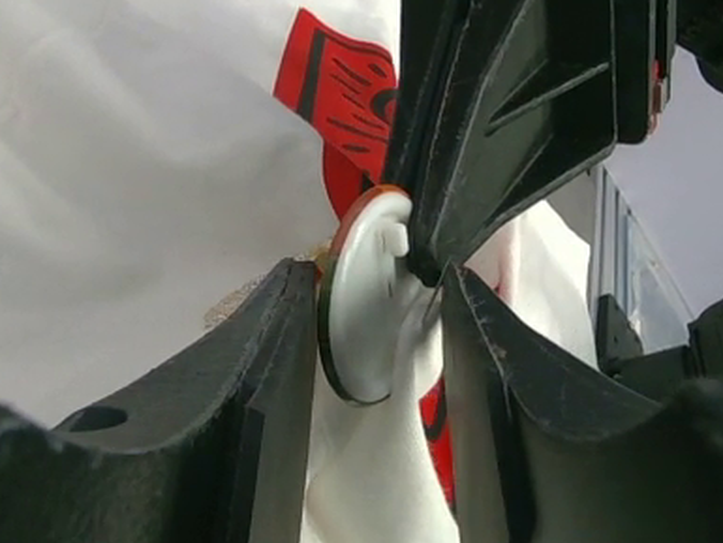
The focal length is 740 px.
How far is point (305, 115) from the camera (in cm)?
36.7
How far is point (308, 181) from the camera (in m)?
0.343
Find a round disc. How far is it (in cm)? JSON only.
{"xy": [361, 316], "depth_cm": 13.5}
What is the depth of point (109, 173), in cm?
25.8
